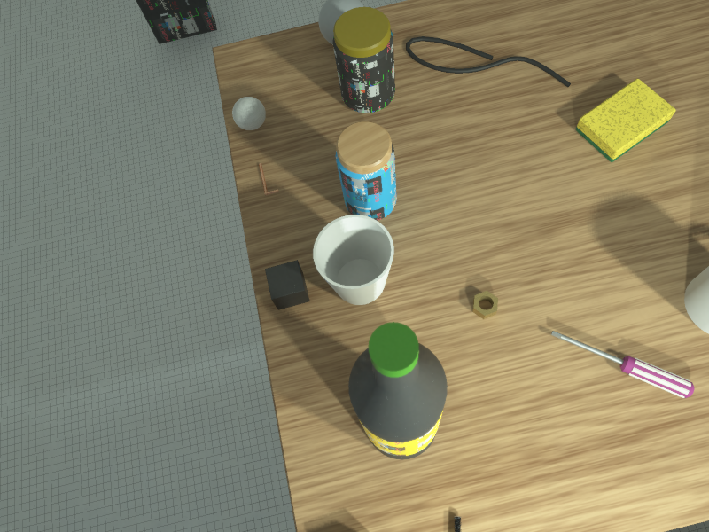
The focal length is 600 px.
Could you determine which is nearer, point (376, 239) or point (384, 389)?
point (384, 389)

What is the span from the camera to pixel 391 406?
1.380 feet

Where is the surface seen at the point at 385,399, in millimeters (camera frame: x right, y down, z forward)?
(21, 93, 417)

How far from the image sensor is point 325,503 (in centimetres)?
60.8

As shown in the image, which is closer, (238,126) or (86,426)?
(238,126)

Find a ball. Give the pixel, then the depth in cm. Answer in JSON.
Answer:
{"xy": [248, 113], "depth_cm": 76.0}

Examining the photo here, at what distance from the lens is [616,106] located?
0.73 m

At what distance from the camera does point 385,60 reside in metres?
0.71

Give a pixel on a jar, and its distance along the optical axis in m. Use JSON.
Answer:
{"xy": [364, 58], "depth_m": 0.697}

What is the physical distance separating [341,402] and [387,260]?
6.36 inches

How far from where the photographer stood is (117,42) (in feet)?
6.90

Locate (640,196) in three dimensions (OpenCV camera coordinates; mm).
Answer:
(338, -82, 710)

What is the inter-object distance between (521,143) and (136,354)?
126.9cm

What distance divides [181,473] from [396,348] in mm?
1334

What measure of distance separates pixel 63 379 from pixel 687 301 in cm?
154.4

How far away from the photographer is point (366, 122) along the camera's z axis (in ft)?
2.09

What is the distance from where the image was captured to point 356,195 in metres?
0.67

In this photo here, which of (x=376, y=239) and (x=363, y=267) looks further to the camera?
(x=363, y=267)

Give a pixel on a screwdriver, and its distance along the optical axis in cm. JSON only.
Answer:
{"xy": [642, 371], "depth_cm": 61.5}

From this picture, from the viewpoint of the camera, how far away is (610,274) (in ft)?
2.22
